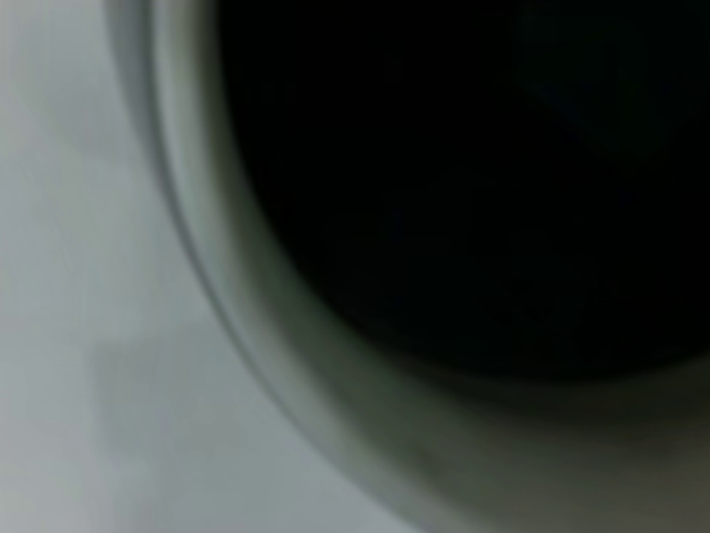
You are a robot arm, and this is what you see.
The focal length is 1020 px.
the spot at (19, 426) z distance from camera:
18.9cm
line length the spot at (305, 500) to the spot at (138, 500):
3.4cm
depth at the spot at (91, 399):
19.0cm
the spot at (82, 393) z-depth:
19.0cm
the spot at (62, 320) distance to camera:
18.4cm
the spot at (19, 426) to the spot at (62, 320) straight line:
2.3cm
